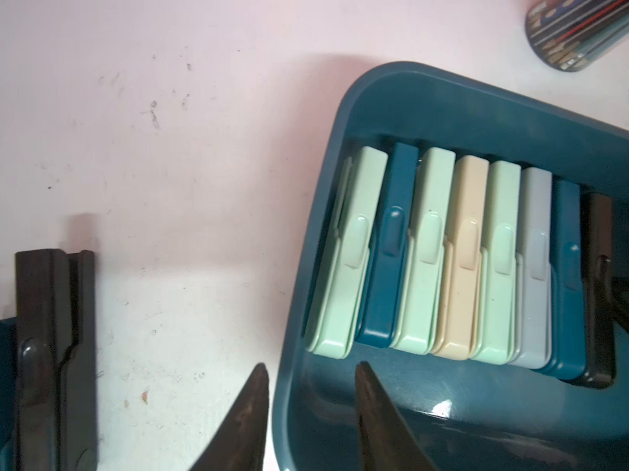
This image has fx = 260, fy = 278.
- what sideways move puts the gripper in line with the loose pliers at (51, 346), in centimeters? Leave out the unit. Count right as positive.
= -14.7
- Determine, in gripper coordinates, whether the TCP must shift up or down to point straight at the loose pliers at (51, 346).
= down
